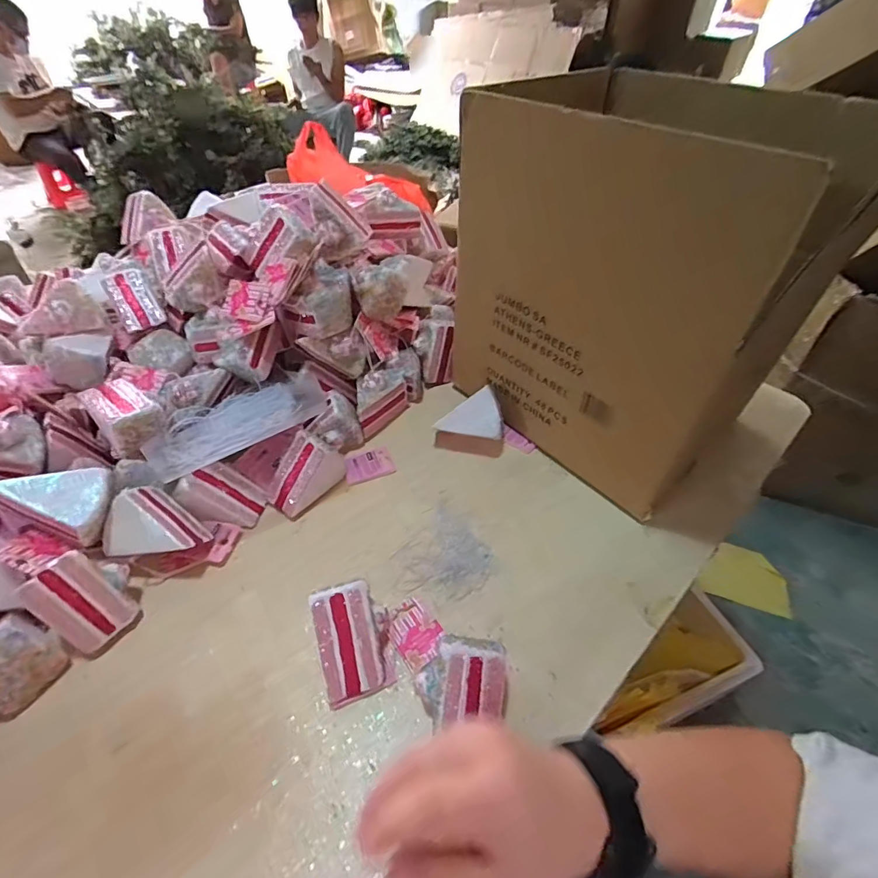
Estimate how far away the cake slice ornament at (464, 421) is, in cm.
58.9
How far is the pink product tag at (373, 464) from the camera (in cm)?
57.3
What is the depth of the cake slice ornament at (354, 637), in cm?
39.0
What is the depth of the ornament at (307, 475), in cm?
52.2
